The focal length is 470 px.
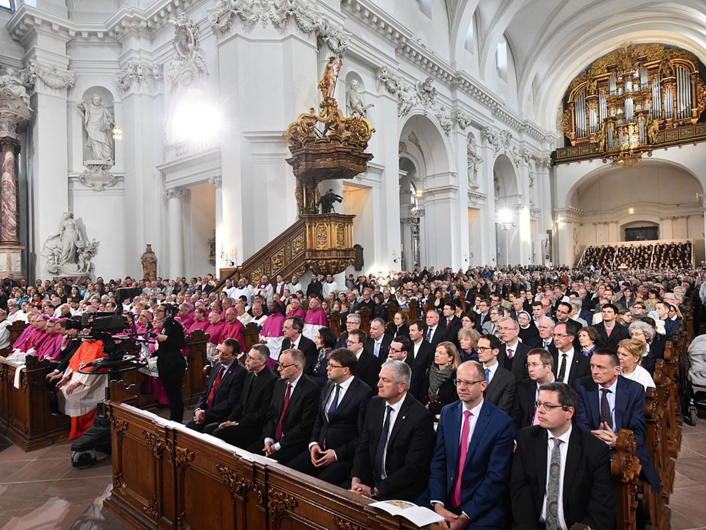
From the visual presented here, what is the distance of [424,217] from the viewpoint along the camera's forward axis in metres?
21.1

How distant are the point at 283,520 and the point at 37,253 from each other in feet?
53.6

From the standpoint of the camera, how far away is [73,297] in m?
10.7

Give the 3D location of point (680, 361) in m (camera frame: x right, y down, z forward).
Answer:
(3.87, 1.14, 5.58)

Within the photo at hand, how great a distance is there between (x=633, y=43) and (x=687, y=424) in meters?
29.9

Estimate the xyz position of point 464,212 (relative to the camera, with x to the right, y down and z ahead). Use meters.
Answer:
(4.85, -2.28, 20.40)

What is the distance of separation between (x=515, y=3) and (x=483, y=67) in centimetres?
284

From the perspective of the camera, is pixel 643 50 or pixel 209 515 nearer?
pixel 209 515

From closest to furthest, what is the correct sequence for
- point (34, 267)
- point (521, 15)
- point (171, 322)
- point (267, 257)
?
1. point (171, 322)
2. point (267, 257)
3. point (34, 267)
4. point (521, 15)

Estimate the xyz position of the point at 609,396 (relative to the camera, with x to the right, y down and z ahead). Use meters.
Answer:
(1.80, 0.92, 3.30)

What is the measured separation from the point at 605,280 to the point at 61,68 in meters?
18.0

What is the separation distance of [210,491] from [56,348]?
4.61 meters

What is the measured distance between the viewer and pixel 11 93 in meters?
14.5

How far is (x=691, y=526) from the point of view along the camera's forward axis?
3317mm

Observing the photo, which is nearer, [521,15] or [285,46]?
[285,46]

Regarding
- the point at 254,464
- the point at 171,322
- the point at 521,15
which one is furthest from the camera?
the point at 521,15

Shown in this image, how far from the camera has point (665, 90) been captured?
2727 cm

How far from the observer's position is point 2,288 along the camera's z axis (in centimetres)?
1313

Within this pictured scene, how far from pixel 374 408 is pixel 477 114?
20.9 metres

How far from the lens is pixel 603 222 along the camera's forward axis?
33.4 m

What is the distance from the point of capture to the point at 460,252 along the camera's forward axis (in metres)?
20.1

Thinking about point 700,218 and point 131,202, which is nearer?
point 131,202

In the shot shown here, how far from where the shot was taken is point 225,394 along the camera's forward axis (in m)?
4.33
